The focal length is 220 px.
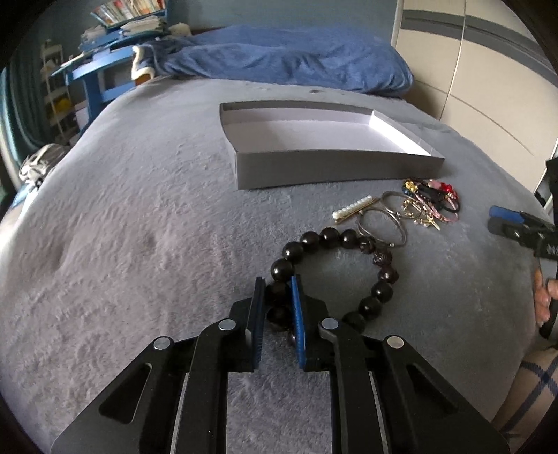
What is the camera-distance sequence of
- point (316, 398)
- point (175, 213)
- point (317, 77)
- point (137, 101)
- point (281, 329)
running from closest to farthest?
point (316, 398) < point (281, 329) < point (175, 213) < point (137, 101) < point (317, 77)

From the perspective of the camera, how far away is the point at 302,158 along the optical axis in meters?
0.172

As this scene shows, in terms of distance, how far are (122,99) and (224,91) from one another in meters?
0.309

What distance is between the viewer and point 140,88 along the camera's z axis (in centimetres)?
47.6

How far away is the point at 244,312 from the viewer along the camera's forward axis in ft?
0.280

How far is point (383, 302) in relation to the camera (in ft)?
0.370

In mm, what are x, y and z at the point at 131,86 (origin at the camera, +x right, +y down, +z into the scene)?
(-1094, -1068, 1041)

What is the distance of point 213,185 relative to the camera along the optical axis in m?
0.189

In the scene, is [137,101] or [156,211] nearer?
[156,211]

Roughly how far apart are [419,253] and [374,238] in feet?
0.143

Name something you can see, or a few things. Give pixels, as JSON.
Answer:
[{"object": "black bead bracelet", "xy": [335, 276]}]

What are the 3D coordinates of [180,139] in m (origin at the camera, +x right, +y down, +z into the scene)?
(-0.137, -0.127, 0.259)

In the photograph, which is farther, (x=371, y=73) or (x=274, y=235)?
(x=371, y=73)

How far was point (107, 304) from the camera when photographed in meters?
0.098

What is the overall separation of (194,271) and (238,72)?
3.116ft

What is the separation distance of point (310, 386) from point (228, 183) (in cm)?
17.3

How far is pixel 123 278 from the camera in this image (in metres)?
0.114

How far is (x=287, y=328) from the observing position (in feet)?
0.343
